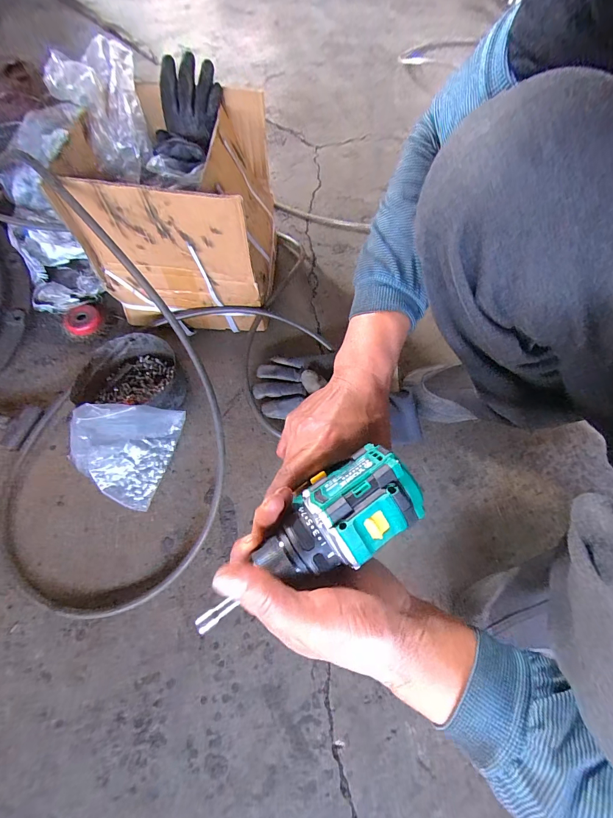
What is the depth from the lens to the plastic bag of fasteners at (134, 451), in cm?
49.6
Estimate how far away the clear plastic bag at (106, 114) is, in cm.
52.9
